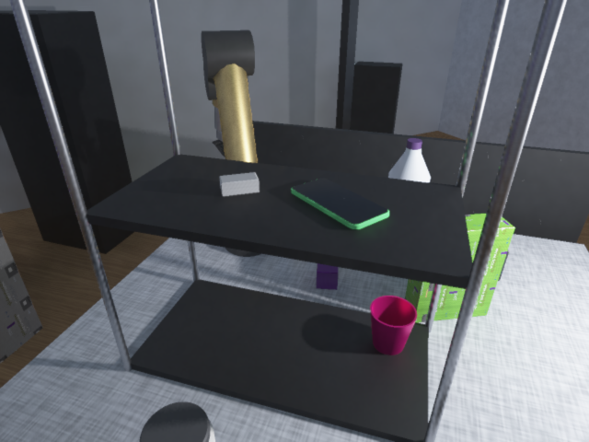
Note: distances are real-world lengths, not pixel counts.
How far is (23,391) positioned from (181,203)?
433 millimetres

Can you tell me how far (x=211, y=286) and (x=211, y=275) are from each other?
0.062 metres

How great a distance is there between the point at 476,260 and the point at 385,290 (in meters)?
0.496

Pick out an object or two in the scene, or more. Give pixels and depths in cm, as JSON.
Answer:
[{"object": "phone", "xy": [340, 203], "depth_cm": 55.3}, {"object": "block", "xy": [239, 184], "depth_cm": 58.8}, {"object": "cube", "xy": [327, 277], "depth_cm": 87.2}, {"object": "cup", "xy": [394, 316], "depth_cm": 73.7}]

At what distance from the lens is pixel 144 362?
694 mm

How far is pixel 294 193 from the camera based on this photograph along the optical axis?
593mm

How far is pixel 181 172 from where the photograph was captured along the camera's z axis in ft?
2.202

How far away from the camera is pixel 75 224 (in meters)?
2.274

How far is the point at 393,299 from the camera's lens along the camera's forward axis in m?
0.727

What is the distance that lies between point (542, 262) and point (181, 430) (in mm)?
919

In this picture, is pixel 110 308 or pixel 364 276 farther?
pixel 364 276

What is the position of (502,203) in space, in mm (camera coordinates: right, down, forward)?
(193, -16, 367)

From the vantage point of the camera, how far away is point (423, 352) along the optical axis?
0.714 metres

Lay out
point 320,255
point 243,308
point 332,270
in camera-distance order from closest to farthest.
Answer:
point 320,255 < point 243,308 < point 332,270

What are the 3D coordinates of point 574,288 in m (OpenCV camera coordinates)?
(0.633, 0.153, 0.892)

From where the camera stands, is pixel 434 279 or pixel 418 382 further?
pixel 418 382

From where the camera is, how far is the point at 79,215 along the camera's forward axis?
539 mm

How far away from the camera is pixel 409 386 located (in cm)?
65.2
